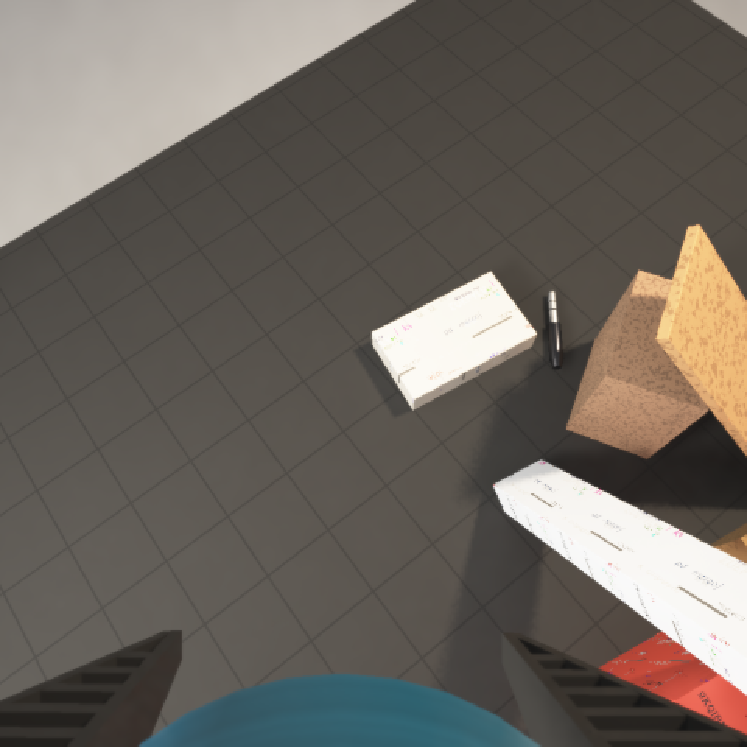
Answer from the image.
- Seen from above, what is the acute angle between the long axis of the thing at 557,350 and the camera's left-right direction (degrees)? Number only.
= 88
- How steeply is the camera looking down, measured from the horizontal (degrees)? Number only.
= 67
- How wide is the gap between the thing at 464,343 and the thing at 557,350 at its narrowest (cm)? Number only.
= 1.3
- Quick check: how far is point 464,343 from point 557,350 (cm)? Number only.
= 7.6
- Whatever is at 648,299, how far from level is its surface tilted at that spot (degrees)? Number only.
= 0
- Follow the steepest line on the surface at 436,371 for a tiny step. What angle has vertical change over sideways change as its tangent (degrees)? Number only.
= 0
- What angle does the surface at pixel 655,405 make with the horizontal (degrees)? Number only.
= 90
